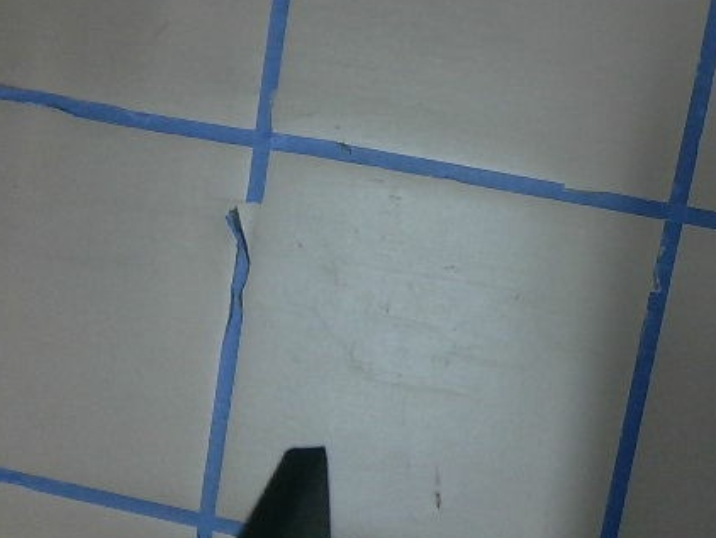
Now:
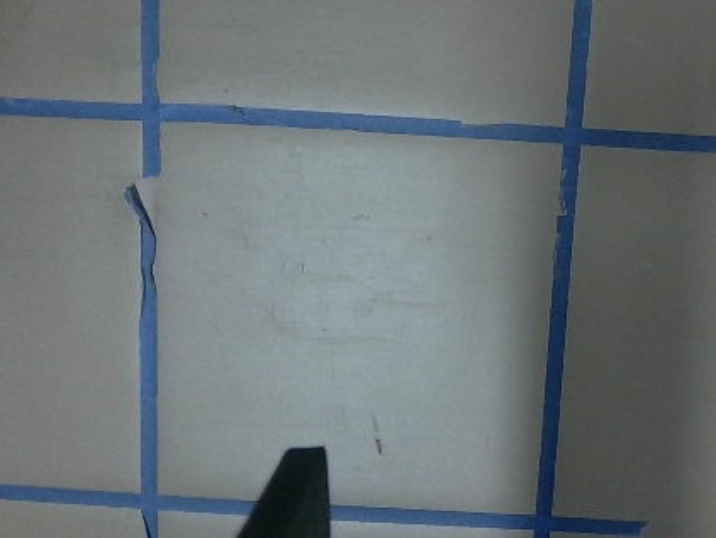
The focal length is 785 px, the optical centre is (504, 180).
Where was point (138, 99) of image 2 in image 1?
[252, 125]
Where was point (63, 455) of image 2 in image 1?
[130, 463]
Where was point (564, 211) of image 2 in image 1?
[657, 288]
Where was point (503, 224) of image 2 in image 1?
[593, 294]
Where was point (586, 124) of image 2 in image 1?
[691, 203]
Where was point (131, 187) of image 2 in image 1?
[233, 210]
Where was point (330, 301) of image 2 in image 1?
[409, 347]
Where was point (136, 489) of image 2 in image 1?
[195, 508]
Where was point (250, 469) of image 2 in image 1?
hidden
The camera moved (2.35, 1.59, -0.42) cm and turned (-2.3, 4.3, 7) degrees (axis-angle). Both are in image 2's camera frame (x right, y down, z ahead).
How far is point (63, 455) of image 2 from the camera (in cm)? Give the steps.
In image 1: (130, 463)
Lens distortion: small
Corrected for the turn = (130, 463) rotated by (2.3, -4.3, -7) degrees = (98, 486)
Shift in x = 98 - 63 = 35 px
Pixels from centre = 98 - 504 = -406 px
Depth = (focal length × move right - pixels from centre × move ahead) / shift = (785 × 2.35 - (-406) × (-0.42)) / 35 = (1844.75 - 170.52) / 35 = 1674.23 / 35 = 47.8 cm
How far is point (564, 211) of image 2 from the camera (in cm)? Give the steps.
In image 1: (657, 288)
Lens distortion: small
Corrected for the turn = (657, 288) rotated by (2.3, -4.3, -7) degrees = (606, 239)
Shift in x = 606 - 564 = 42 px
Pixels from centre = 606 - 504 = 102 px
Depth = (focal length × move right - pixels from centre × move ahead) / shift = (785 × 2.35 - 102 × (-0.42)) / 42 = (1844.75 - (-42.84)) / 42 = 1887.59 / 42 = 44.9 cm
